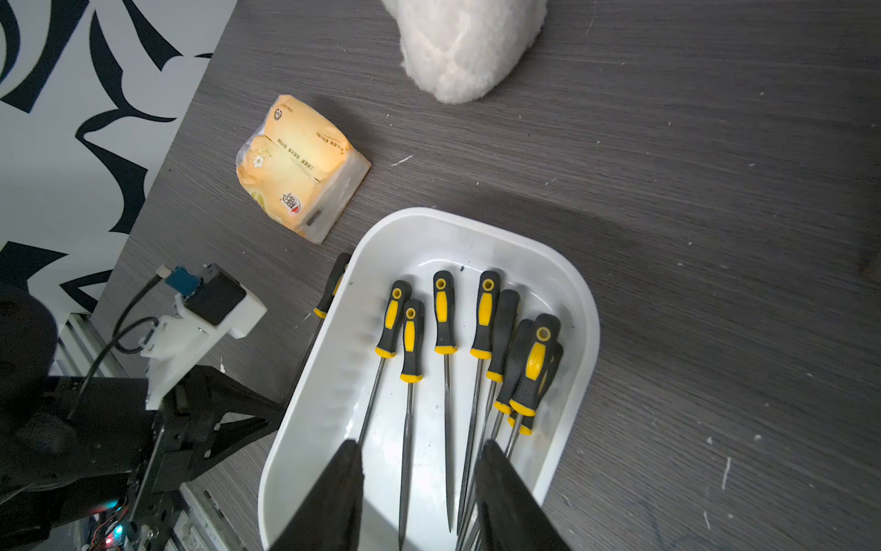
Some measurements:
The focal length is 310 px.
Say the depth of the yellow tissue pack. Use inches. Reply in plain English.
It's about 11.9 inches away.
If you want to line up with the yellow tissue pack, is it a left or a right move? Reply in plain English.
That's left.
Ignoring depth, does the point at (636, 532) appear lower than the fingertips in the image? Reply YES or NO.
YES.
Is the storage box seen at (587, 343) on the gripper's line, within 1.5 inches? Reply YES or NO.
NO
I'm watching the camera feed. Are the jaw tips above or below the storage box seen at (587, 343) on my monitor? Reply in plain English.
The jaw tips appear below the storage box seen at (587, 343) in the image.
